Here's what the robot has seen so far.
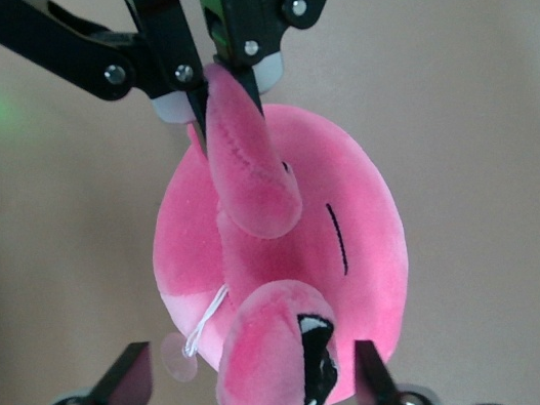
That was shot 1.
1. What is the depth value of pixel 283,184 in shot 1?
Approx. 144 mm.
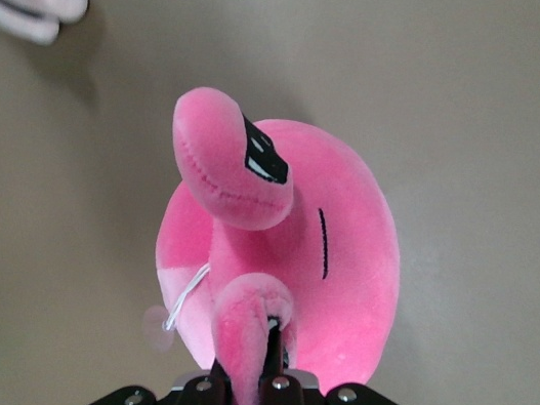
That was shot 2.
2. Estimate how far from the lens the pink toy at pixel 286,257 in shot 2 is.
Approx. 171 mm.
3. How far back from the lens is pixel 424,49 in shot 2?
Approx. 452 mm.
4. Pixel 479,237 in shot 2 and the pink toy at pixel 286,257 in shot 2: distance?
Approx. 354 mm.
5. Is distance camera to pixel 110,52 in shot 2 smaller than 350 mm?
No.
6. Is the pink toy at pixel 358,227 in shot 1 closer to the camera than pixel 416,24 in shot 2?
Yes.
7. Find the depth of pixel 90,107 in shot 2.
Approx. 526 mm.
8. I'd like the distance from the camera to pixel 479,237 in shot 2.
Approx. 440 mm.
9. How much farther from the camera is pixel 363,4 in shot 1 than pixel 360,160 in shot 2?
378 mm.
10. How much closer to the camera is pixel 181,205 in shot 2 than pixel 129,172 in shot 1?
414 mm.
